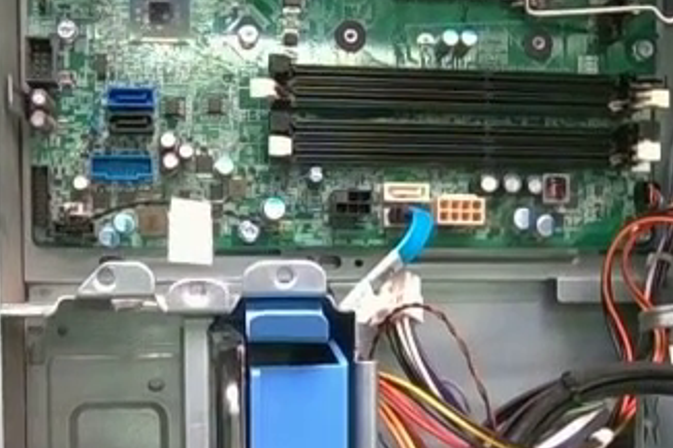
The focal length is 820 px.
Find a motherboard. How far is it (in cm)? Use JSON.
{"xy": [281, 40], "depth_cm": 30.9}
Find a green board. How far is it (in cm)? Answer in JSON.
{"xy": [153, 9], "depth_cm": 30.2}
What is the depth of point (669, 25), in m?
0.339
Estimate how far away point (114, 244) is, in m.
0.301
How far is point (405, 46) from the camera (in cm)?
31.5
